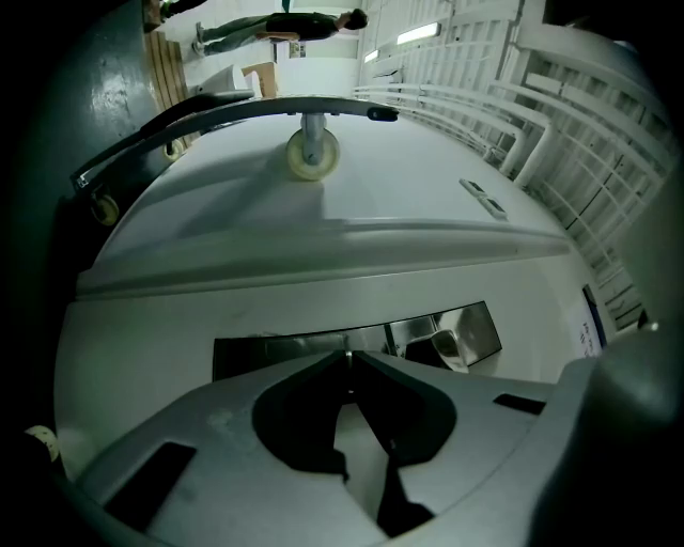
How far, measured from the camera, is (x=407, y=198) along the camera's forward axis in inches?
13.59

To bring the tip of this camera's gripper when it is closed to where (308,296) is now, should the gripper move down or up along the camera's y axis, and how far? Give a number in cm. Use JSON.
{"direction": "up", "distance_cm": 2.7}

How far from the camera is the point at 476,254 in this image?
9.10 inches

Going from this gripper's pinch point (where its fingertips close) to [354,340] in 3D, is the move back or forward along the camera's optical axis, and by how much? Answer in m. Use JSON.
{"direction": "forward", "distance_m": 0.031}

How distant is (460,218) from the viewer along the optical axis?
325 millimetres

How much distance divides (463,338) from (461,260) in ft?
0.425

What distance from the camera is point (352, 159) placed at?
45.2 centimetres

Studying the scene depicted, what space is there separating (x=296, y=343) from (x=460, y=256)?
0.854ft

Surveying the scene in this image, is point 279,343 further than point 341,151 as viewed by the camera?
No

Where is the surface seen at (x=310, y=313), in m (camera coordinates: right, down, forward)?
(-0.034, 0.043, 0.159)

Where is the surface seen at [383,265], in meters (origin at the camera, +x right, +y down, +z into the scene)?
(0.050, -0.008, 0.206)

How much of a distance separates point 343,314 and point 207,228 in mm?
318

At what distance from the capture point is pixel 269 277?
18.7cm

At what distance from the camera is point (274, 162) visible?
42.6 cm

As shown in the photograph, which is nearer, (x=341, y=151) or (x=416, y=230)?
(x=416, y=230)

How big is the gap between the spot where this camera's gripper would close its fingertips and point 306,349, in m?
0.051

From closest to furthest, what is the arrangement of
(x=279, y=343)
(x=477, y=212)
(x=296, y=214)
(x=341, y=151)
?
(x=279, y=343)
(x=296, y=214)
(x=477, y=212)
(x=341, y=151)

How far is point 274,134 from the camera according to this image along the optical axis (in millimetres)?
626

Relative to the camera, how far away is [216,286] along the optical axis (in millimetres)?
173

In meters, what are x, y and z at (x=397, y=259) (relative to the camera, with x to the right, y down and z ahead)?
(0.072, -0.017, 0.215)

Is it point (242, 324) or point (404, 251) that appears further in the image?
point (404, 251)

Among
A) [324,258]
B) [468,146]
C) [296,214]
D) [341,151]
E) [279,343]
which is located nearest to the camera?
[279,343]

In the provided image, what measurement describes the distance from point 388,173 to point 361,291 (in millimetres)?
398

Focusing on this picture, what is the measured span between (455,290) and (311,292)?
180 millimetres

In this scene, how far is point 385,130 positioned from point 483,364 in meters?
1.149

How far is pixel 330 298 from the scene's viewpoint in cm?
17.0

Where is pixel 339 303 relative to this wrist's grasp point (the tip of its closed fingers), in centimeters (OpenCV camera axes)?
(-1.3, -2.0, 5.6)
